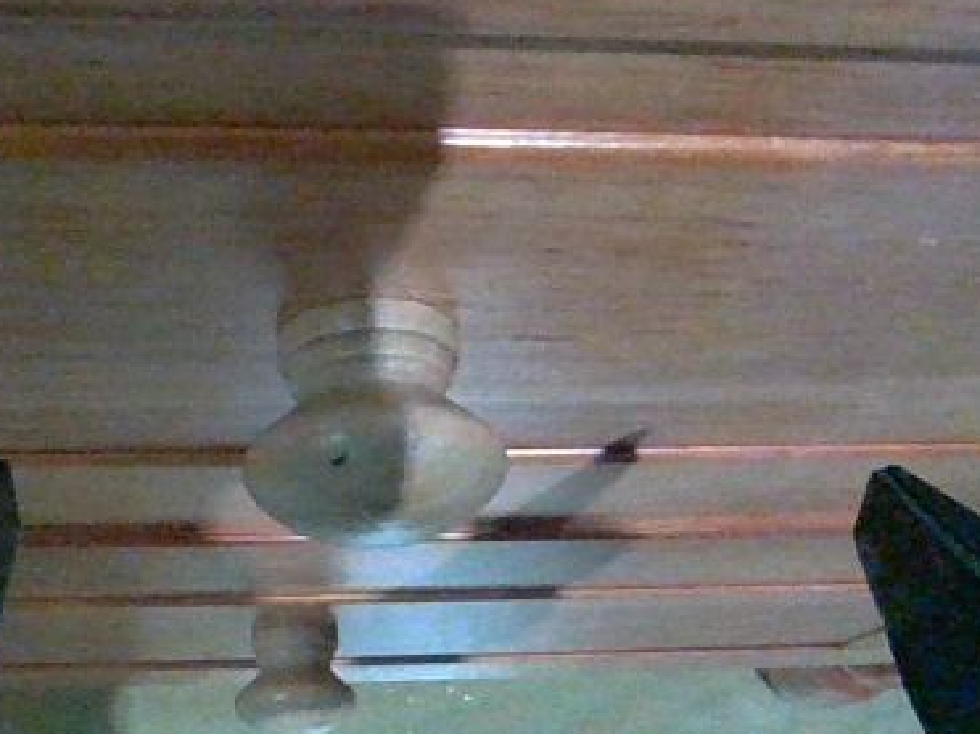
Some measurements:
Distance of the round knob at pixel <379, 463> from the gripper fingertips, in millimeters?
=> Roughly 12 mm
